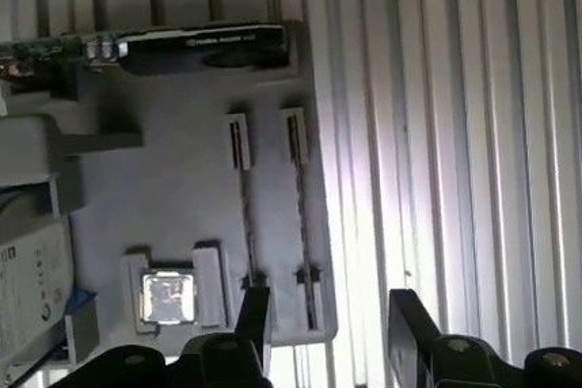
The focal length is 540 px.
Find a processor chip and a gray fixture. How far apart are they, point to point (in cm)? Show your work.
Processor chip: pixel (164, 295), depth ≈ 34.6 cm
Gray fixture: pixel (185, 160), depth ≈ 35.4 cm
Difference in the image plane ≈ 8.7 cm
Depth difference = 35.4 - 34.6 = 0.8 cm
Straight-line distance = sqrt(difference in the image plane^2 + depth difference^2) = sqrt(8.7^2 + 0.8^2) = 8.7 cm
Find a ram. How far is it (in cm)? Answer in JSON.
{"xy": [299, 215], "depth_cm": 35.5}
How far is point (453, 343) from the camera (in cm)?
11.2
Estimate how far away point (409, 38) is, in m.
0.358
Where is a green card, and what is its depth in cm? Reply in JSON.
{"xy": [63, 50], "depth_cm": 28.9}
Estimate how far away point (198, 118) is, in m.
0.353
